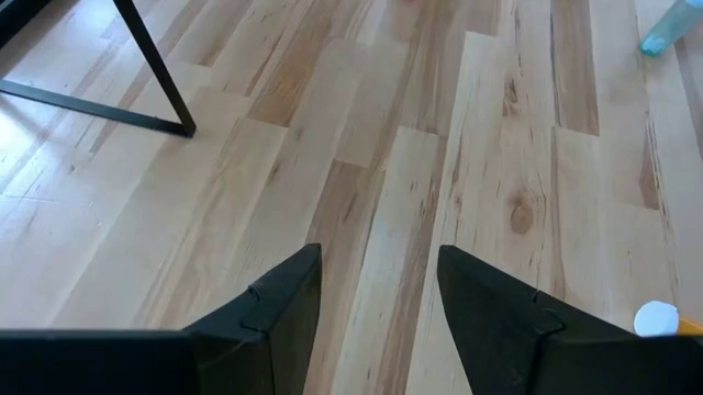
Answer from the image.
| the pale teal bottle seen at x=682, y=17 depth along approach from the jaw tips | 27 centimeters |
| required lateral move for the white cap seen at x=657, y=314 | Right |
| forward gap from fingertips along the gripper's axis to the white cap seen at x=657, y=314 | 9 centimeters |
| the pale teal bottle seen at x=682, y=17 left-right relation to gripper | Right |
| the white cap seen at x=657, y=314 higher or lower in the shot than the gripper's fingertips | Lower |
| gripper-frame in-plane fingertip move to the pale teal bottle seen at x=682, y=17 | Right: 29 centimeters, up: 10 centimeters |
